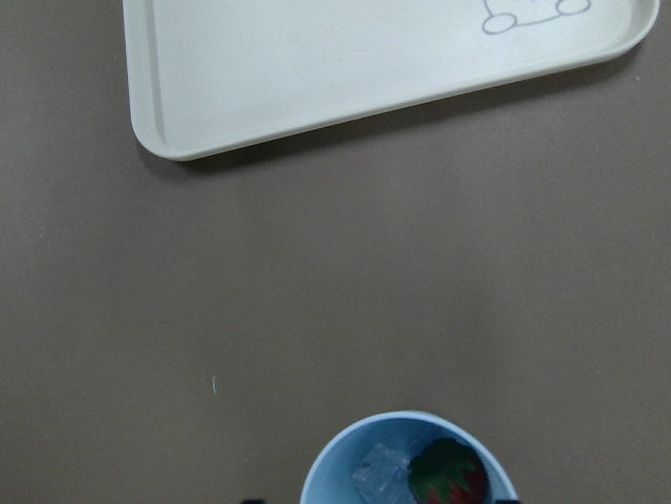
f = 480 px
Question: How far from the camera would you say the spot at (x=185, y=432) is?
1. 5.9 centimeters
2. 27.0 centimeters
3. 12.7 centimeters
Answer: 2

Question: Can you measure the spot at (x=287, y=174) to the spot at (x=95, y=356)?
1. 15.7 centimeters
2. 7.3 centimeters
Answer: 1

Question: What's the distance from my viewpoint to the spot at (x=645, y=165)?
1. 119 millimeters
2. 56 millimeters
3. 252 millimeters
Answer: 3

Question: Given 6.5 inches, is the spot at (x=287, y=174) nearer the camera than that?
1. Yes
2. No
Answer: 2

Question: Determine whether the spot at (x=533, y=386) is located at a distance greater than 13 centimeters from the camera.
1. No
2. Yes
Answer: 2

